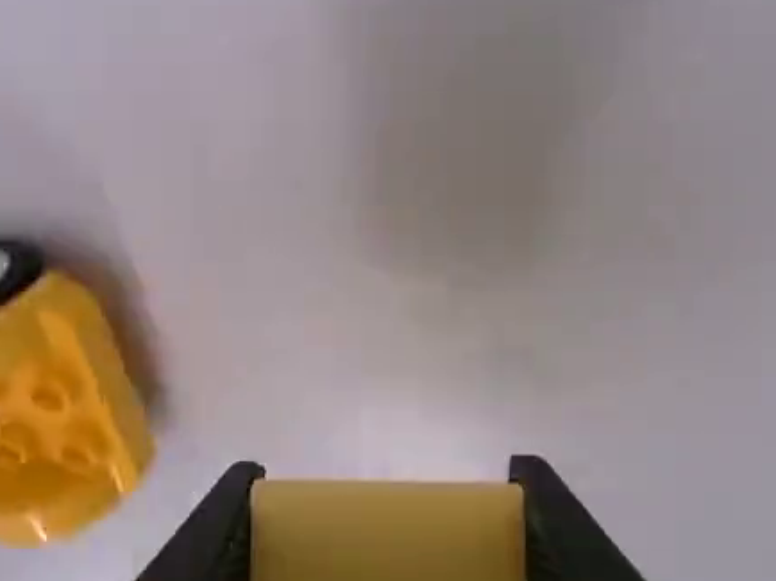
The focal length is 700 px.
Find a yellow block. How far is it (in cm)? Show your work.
Position in the image: (387, 572)
Edges: (251, 572), (522, 572)
Apparent size = 522 - 251 = 271 px
Actual size ≈ 2.8 cm
Distance from the camera = focal length · actual size / apparent size = 700 · 2.8 / 271 = 7.2 cm
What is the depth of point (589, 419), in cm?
14.9
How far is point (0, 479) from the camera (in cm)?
14.2
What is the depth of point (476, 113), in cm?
11.6
